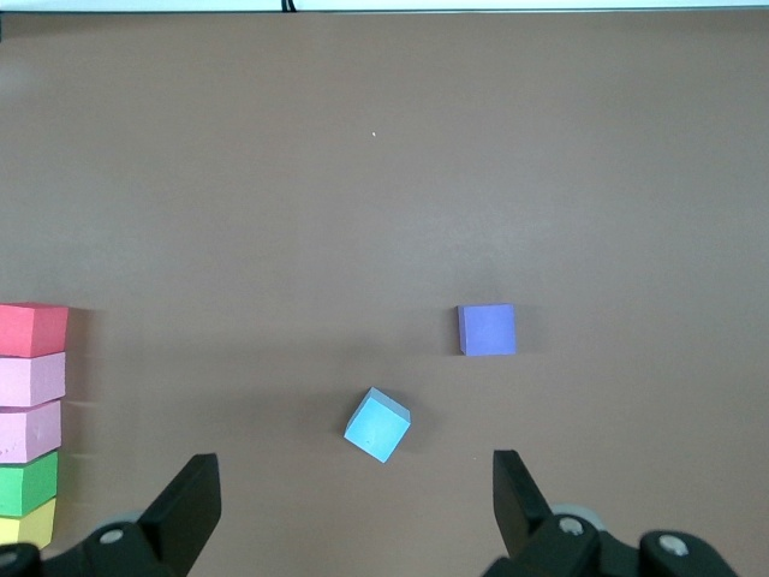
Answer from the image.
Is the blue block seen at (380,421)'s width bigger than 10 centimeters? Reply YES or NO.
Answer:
NO
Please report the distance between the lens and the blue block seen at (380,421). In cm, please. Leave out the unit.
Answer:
56.3
